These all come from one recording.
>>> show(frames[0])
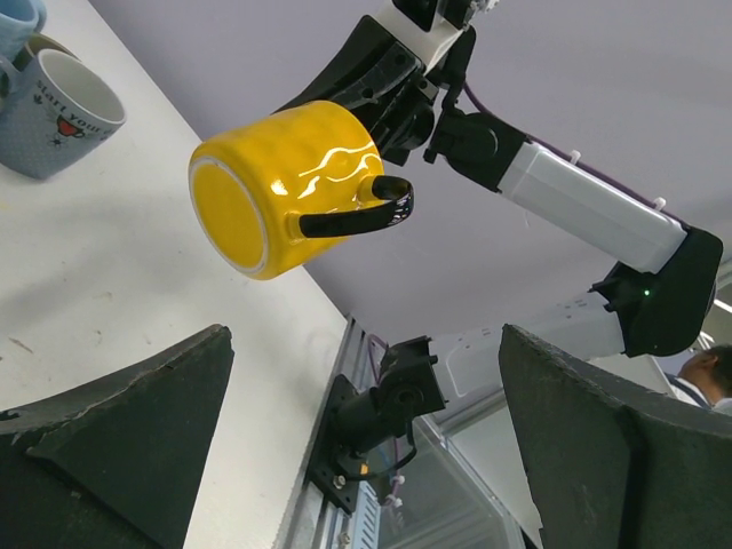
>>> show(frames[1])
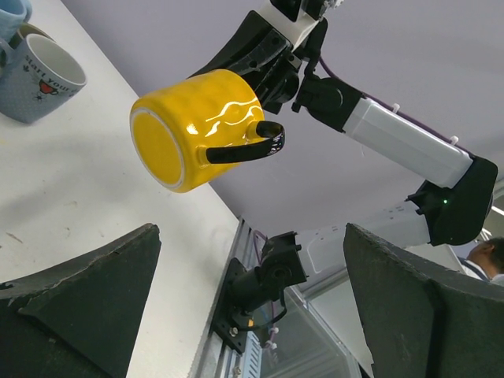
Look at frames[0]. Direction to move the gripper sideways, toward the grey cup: left.
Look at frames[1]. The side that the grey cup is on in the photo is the left.
